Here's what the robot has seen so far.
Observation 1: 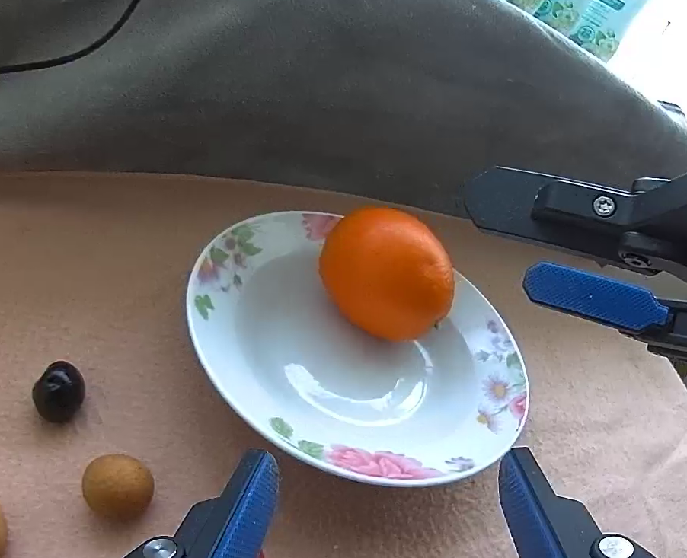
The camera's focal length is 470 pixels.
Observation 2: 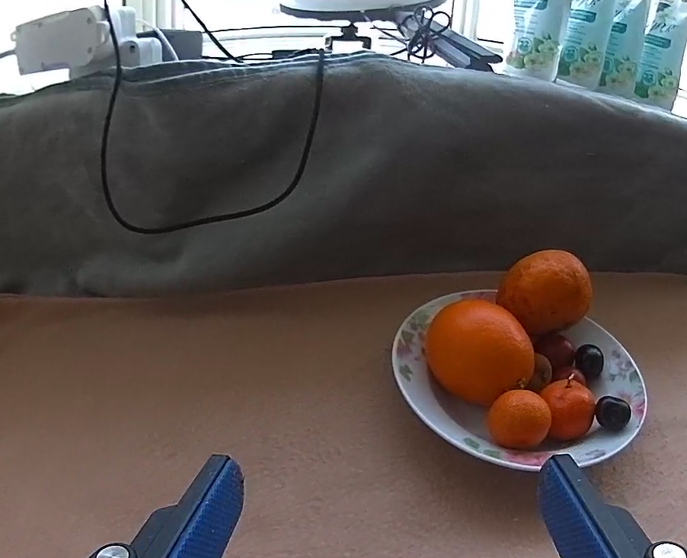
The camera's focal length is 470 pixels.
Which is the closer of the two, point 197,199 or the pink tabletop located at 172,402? pink tabletop located at 172,402
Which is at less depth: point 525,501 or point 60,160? point 525,501
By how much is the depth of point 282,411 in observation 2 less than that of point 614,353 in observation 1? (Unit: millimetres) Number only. 53
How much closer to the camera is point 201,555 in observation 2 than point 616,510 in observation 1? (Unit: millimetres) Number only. 134
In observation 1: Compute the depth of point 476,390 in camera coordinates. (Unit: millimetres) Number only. 234
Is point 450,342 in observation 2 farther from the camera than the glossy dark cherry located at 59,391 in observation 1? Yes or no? yes
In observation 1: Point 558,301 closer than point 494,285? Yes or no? yes
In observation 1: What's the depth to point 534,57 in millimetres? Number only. 283
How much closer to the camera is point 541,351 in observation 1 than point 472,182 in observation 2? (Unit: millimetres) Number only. 47
